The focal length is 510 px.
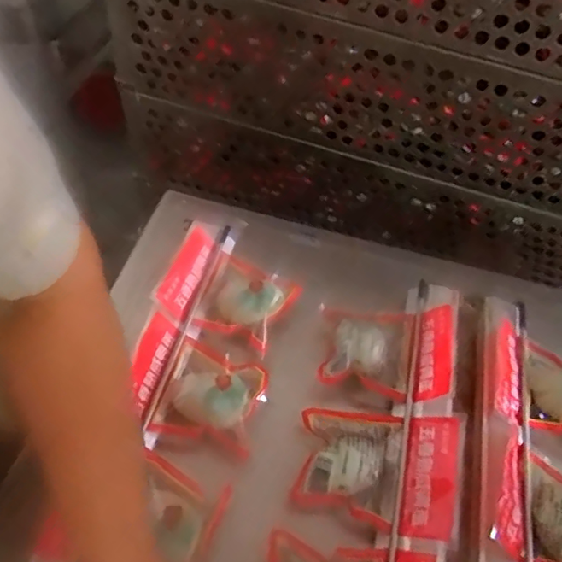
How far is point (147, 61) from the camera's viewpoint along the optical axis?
0.628 meters

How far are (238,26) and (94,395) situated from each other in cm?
45.4

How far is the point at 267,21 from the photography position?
1.810 ft

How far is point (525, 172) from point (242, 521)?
19.03 inches

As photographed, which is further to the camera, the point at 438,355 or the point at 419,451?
the point at 438,355

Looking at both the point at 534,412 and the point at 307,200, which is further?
the point at 307,200

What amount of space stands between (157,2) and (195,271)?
317 millimetres

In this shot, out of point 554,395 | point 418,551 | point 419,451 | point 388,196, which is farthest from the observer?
point 388,196

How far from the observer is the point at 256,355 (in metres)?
0.447

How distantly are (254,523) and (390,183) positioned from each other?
1.451ft

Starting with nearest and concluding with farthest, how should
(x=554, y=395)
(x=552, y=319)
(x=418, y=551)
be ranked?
1. (x=418, y=551)
2. (x=554, y=395)
3. (x=552, y=319)

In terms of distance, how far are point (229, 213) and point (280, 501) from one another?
1.004 feet

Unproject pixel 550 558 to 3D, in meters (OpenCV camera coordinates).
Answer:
(0.193, 0.198, 0.364)

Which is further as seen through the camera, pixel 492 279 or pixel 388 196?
pixel 388 196

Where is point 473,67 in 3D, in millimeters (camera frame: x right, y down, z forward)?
(196, -217, 518)

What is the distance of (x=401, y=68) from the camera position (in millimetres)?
545

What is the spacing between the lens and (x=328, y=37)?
0.543 meters

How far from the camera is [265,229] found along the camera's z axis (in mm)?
571

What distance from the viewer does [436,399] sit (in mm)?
408

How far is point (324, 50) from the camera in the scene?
1.834 feet

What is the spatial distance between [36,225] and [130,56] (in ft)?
1.572

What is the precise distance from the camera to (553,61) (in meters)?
0.484

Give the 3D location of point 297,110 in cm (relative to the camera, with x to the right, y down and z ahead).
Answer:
(2.1, -21.0, 62.7)
